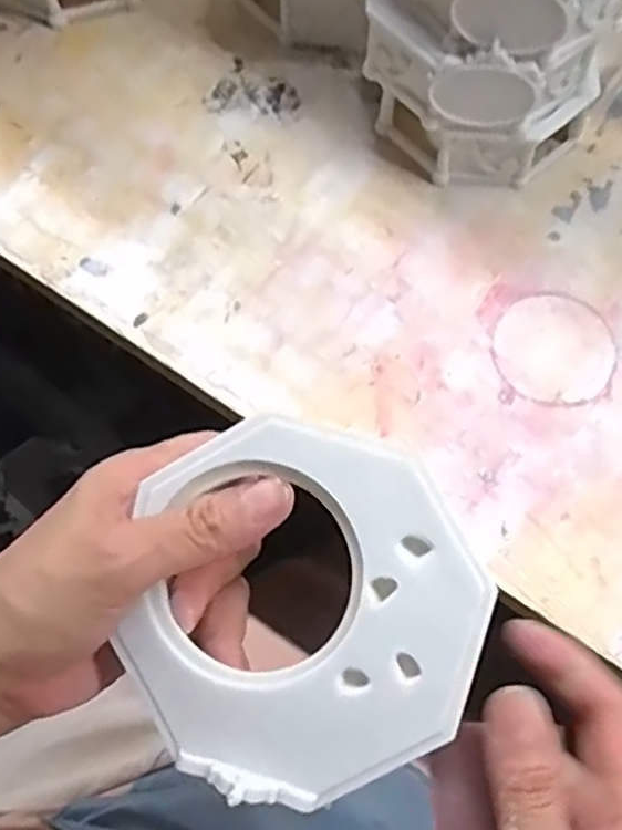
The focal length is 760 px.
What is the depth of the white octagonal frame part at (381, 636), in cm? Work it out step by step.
Endpoints: (304, 423), (304, 813)
Physical span ≈ 12.2 cm
Span in pixels = 813 - 423 = 390 px
Depth = focal length · physical span / span in pixels = 760 · 12.2 / 390 = 23.8 cm
